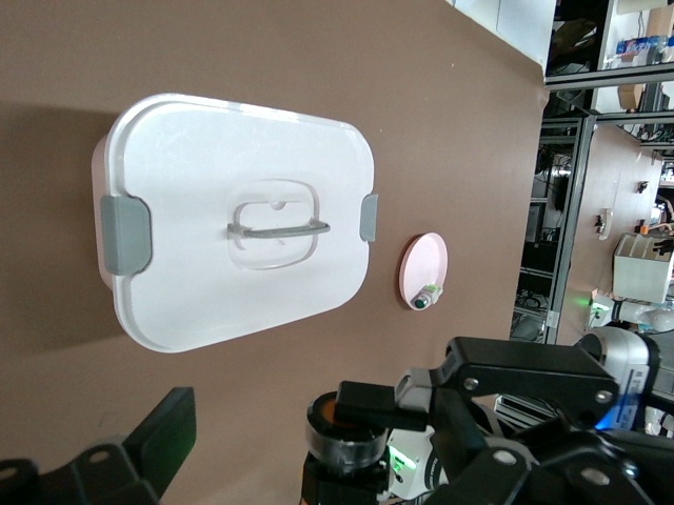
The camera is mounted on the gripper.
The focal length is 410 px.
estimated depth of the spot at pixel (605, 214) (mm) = 2380
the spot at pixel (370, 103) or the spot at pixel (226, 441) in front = spot at pixel (226, 441)
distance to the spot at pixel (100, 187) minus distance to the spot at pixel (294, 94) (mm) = -268
